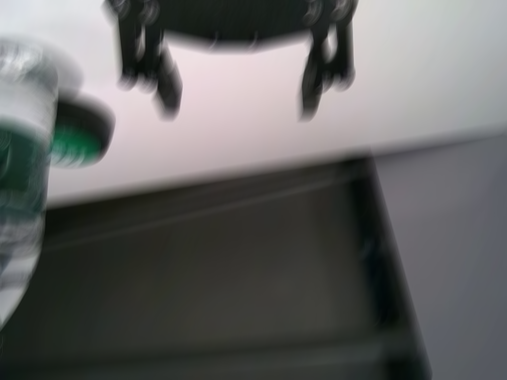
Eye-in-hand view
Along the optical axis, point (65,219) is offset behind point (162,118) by 66.6 cm.
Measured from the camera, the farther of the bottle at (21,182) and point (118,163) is point (118,163).
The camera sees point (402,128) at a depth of 44.3 cm.
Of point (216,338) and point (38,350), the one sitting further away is point (38,350).
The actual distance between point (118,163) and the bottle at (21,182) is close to 23.5 cm.
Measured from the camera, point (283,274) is 79.0 cm away.
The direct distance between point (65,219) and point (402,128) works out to 102.3 cm.
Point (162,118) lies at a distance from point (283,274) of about 56.1 cm.
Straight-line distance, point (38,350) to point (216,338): 53.6 cm.
